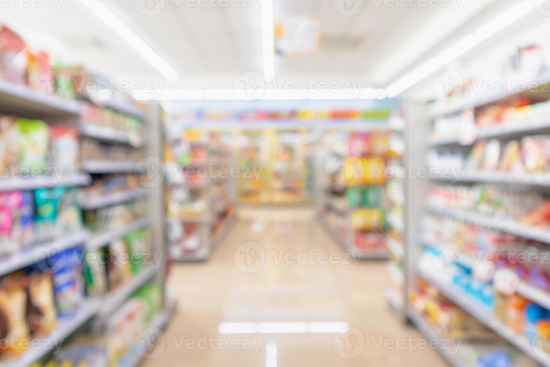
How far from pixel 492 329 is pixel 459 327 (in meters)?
0.26

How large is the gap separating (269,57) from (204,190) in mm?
3448

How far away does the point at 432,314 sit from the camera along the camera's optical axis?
9.43 ft

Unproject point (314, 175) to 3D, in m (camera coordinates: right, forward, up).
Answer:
(1.19, 10.80, 0.23)

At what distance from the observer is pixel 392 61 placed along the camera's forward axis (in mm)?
8070

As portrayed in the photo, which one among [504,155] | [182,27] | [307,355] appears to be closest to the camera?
[504,155]

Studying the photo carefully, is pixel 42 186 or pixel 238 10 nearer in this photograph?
pixel 42 186

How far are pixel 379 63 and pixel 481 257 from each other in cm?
700

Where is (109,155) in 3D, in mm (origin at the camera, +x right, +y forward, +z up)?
(-1287, 2795, 220)

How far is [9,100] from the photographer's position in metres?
1.76

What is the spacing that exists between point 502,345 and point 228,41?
6166 millimetres

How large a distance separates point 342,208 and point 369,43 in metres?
3.23

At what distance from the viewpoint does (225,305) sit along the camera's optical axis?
371 centimetres

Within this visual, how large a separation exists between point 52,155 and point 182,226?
12.1 feet

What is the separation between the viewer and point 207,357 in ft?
8.84

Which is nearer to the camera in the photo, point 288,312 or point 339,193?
point 288,312

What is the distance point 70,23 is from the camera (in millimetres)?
5777

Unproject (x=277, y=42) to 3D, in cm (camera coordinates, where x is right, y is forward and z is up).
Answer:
(3, 433, 170)

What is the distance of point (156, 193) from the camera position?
3314 mm

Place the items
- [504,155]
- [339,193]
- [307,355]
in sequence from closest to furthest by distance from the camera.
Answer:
[504,155], [307,355], [339,193]

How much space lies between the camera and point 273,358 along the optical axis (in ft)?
8.80

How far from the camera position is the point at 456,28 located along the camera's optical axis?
5473 mm
